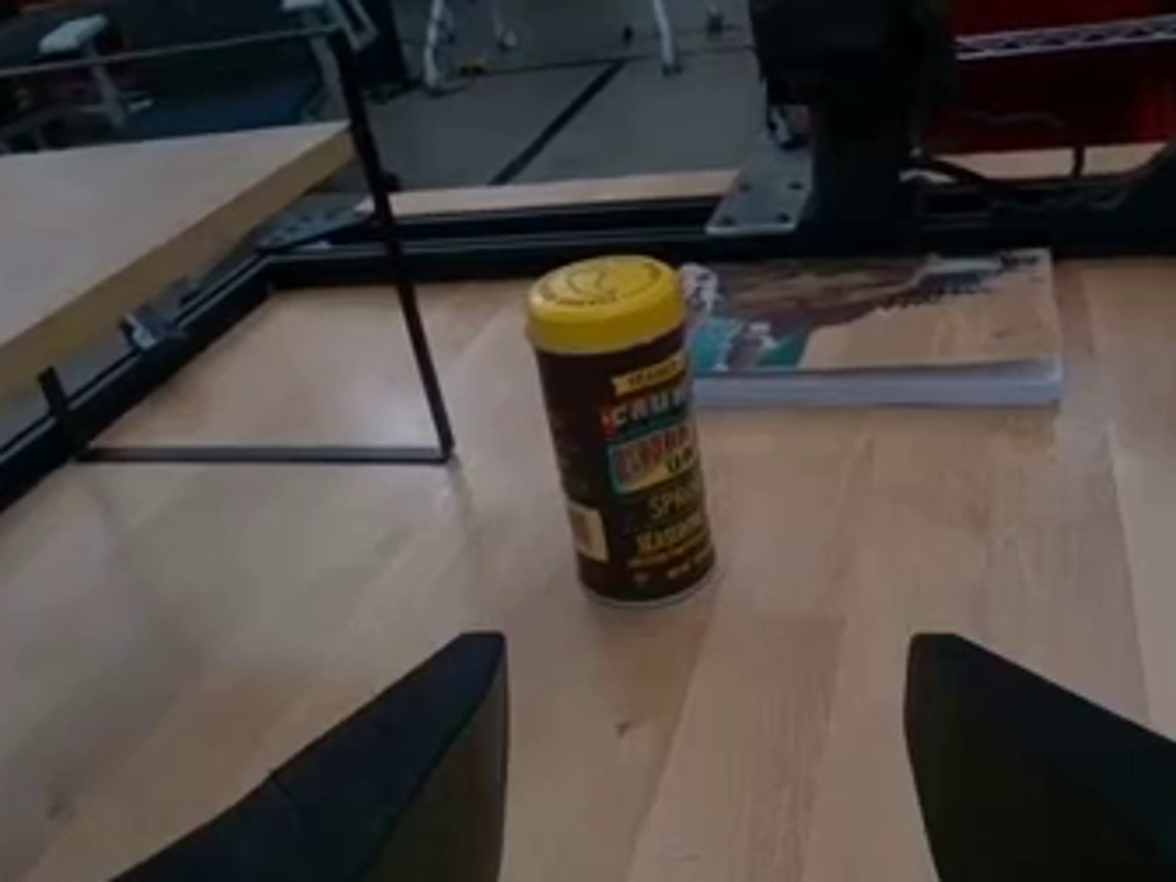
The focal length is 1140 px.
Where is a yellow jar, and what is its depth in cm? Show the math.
Position in the image: (624, 428)
Opposite edges: (600, 257), (639, 601)
Size in the image = √((639 − 600)² + (601 − 257)²) = 346 px
True size ≈ 11.5 cm
Depth = focal length × true size ÷ size in the image = 1140 × 11.5 ÷ 346 = 37.9 cm
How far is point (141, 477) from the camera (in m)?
0.531
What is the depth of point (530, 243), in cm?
67.5
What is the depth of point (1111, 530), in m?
0.381
